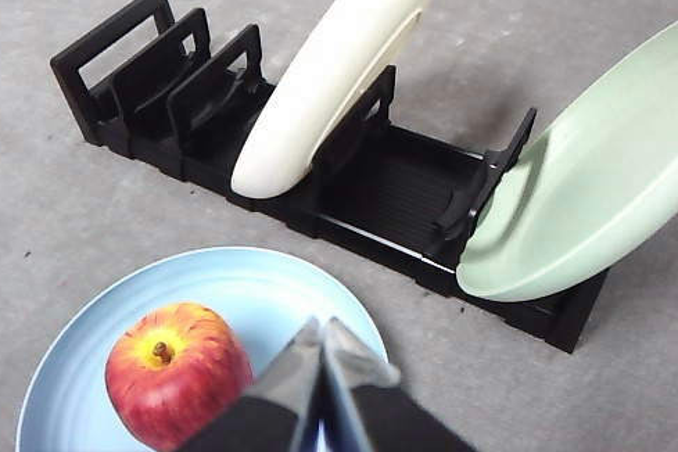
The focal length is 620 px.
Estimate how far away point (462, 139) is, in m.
0.493
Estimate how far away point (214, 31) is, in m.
0.611
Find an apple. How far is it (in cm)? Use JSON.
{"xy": [178, 368], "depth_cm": 29.1}
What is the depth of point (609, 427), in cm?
33.6
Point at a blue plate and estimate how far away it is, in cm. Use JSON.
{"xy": [264, 291], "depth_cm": 39.8}
